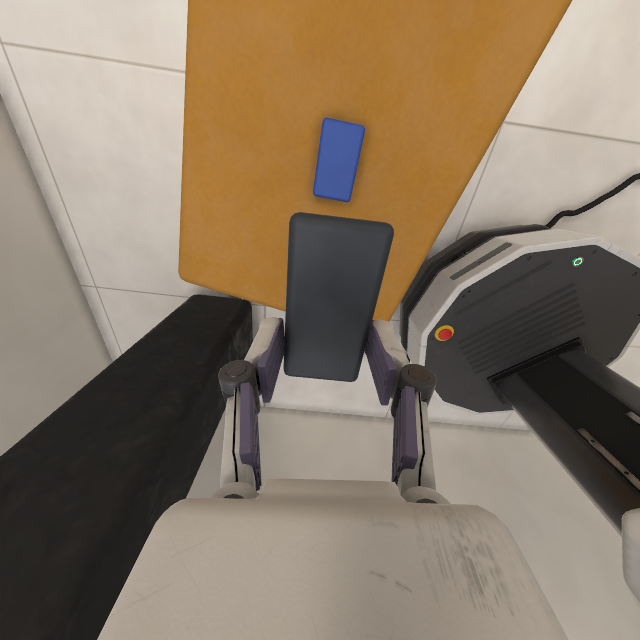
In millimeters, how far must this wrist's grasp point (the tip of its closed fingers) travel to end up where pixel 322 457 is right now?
985

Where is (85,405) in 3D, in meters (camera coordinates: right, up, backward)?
(-0.408, -0.149, -0.405)

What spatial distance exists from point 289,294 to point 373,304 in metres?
0.045

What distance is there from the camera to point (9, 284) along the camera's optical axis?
63.2 centimetres

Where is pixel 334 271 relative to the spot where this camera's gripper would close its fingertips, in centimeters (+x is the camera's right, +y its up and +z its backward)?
(0.4, 4.0, 2.0)

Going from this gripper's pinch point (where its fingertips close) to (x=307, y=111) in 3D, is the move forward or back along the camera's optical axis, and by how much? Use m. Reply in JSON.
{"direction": "forward", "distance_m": 0.129}

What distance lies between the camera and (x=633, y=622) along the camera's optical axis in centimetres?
65.9

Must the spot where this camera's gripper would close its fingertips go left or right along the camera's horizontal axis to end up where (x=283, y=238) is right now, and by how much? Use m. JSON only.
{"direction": "left", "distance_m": 0.056}

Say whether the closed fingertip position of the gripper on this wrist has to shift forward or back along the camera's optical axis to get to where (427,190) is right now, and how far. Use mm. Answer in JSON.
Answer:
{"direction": "forward", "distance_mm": 166}

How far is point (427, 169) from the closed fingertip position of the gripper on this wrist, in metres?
0.287

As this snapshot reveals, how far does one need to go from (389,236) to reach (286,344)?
81mm

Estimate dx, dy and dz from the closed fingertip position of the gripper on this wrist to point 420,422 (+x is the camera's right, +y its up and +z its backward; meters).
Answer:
(0.031, -0.019, 0.056)

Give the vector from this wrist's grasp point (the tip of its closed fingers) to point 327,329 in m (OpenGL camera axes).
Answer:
(0.001, 0.011, 0.003)

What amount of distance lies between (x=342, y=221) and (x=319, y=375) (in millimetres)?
92

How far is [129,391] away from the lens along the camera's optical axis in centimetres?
44.0

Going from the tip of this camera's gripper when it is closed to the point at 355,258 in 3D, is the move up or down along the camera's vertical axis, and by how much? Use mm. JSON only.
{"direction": "up", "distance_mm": 46}

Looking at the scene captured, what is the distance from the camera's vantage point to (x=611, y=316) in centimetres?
57.6

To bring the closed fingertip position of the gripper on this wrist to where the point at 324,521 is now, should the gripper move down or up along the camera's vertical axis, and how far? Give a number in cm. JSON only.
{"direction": "down", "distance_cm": 2.3}

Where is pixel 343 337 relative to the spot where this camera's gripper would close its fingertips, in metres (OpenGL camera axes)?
(0.010, 0.006, 0.000)

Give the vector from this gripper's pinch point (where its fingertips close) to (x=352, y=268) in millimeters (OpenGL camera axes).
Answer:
(13, 41, 21)
